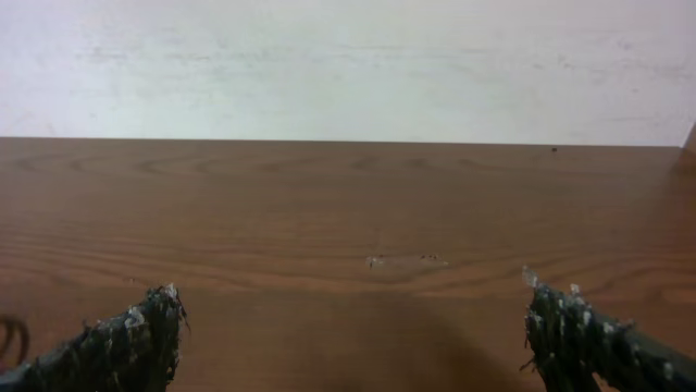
The vector from pixel <432, 264> to the white wall at pixel <348, 65> has a length of 13.7 inches.
The distance separating pixel <85, 99> and pixel <276, 34> is roughly 14.0 inches.
The camera is separated from the white wall at pixel <348, 65> by 21.9 inches.
Looking at pixel <276, 34> and pixel <214, 305>, what sits nearer the lens is pixel <214, 305>.
